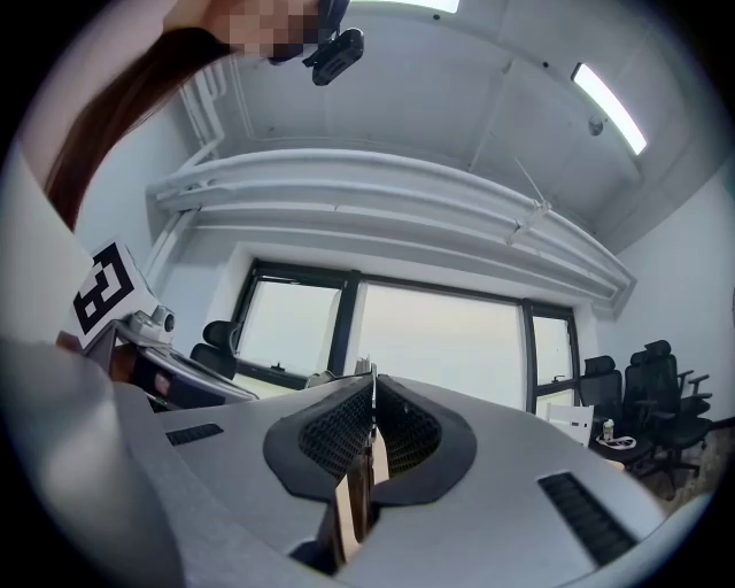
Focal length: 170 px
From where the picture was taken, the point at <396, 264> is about 1208 mm away.
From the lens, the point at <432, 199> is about 922 mm away.
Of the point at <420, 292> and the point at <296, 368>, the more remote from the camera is the point at <420, 292>.
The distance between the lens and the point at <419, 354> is 1265 mm.
